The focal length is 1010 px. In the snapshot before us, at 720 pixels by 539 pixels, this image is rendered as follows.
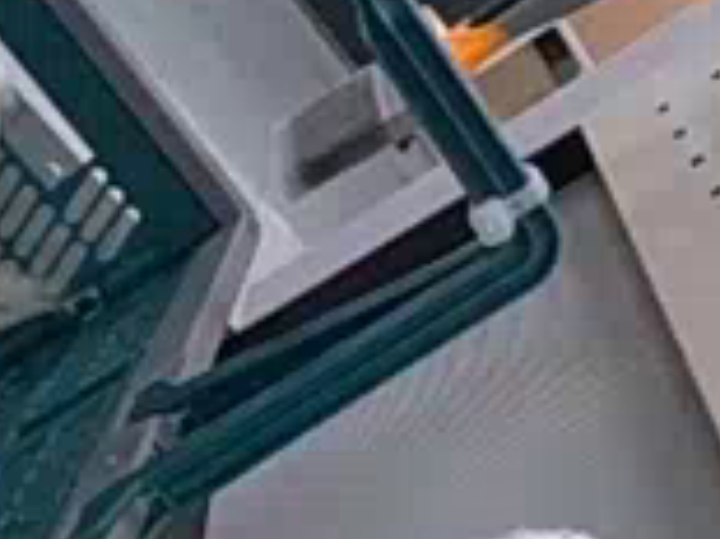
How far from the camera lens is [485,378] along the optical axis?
455 mm

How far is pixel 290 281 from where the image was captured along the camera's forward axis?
603 millimetres

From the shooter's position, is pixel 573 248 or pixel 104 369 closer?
pixel 104 369

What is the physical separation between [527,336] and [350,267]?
0.137 m

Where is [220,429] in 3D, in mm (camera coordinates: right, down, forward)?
(-30, 35, 221)

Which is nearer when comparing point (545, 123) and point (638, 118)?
point (638, 118)

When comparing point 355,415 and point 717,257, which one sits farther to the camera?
point 355,415

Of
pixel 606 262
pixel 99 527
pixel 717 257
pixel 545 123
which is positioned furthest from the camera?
pixel 545 123

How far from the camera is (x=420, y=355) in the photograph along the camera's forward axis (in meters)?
0.210

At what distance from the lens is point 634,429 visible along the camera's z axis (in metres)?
0.375

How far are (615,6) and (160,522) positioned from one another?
1.050ft

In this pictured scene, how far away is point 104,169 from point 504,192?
21.2 cm

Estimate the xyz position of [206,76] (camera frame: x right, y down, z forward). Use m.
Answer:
(-0.481, -0.611, 3.202)

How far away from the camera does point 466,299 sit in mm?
206

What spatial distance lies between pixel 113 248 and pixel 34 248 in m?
0.029

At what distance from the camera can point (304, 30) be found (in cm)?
448.4

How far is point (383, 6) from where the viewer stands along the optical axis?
0.184 metres

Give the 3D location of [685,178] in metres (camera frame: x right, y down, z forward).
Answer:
(0.139, -0.039, 0.423)

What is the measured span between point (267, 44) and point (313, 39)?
24.38 inches

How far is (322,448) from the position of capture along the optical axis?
1.641ft

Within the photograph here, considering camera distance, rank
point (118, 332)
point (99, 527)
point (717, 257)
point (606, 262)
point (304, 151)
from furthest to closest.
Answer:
point (304, 151)
point (606, 262)
point (717, 257)
point (118, 332)
point (99, 527)

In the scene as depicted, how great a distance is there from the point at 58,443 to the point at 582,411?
0.209m

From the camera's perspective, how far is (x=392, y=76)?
190 millimetres
